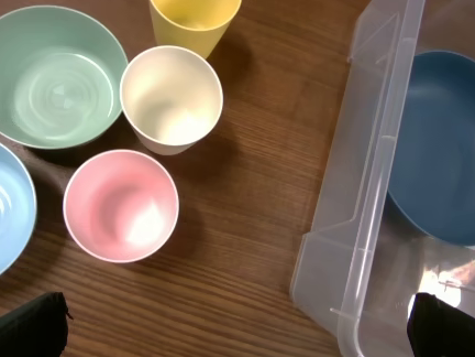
Does the TCP fall short of the green bowl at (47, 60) after 100mm along its heading?

yep

Could you work out how far sideways the hand has to go to line up with the yellow cup at (194, 8)? Answer in millimeters.

left 46

Is 390mm more than the distance from the fingertips to the pink cup at (121, 197)?

yep

